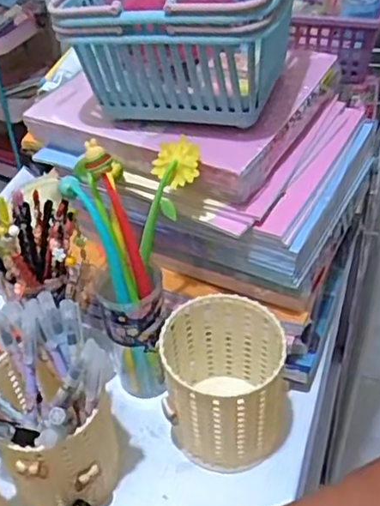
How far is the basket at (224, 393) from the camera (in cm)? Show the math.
Edges: (221, 293), (221, 472)
Physical span ≈ 13.5 cm
Span in the image = 472 - 293 = 179 px
Focal length ≈ 620 px
Distance = focal length · physical span / span in the image = 620 · 13.5 / 179 = 46.8 cm
